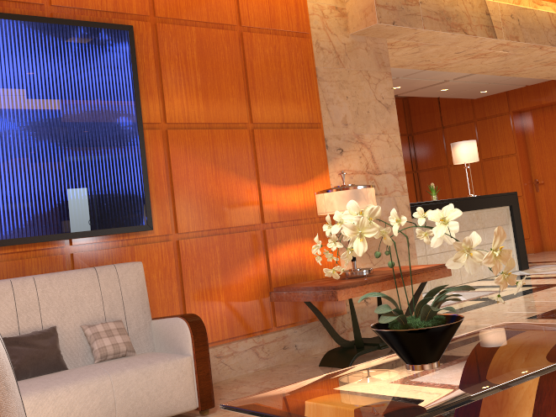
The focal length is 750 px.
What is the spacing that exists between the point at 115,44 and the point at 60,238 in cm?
139

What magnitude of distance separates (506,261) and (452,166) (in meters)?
13.0

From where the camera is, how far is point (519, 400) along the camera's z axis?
9.27ft

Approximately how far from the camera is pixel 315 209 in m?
6.24

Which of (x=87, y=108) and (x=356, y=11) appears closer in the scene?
(x=87, y=108)

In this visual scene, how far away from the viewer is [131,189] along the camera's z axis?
5.10m

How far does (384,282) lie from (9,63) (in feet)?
9.65

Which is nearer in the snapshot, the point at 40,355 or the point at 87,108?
the point at 40,355

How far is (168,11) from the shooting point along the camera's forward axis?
216 inches

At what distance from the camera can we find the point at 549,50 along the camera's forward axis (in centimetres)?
871

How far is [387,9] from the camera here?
21.8 ft

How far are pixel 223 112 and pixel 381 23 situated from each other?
184 centimetres

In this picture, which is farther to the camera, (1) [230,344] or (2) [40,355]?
(1) [230,344]

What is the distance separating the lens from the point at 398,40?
7272 mm

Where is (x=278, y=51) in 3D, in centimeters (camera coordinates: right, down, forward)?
(0, -131, 615)

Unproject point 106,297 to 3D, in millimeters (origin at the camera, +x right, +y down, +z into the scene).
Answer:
(-1047, 536, 4642)

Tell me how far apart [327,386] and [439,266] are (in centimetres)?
345

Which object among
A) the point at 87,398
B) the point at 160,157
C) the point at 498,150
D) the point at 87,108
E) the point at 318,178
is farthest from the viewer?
the point at 498,150

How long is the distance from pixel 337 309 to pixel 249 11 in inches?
101

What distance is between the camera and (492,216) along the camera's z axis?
35.1 feet

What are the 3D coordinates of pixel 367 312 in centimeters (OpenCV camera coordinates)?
(78, 89, 657)

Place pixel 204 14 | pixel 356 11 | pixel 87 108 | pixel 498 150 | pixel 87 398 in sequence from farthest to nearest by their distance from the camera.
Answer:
pixel 498 150
pixel 356 11
pixel 204 14
pixel 87 108
pixel 87 398

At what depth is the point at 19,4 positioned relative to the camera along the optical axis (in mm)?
4770
